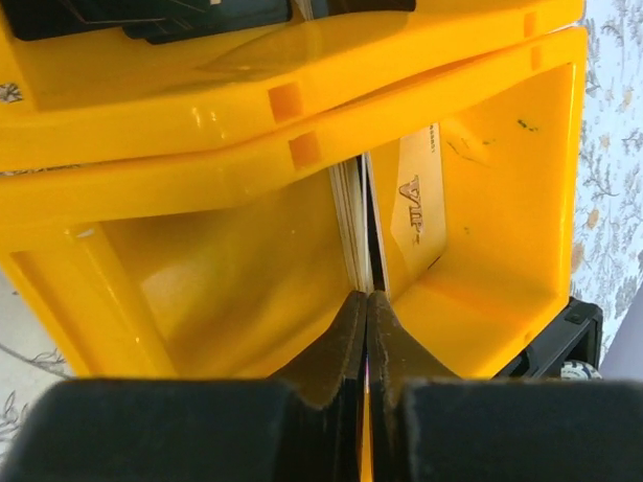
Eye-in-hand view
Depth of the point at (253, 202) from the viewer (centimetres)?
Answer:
Estimated at 17.3cm.
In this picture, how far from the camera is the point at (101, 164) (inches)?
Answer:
It's about 3.6in away.
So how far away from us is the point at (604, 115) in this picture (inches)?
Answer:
Somewhere near 13.5in.
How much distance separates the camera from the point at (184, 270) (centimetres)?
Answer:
Close to 16.3cm.
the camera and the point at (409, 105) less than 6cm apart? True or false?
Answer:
False.
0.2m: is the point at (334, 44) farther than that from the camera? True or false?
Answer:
False.
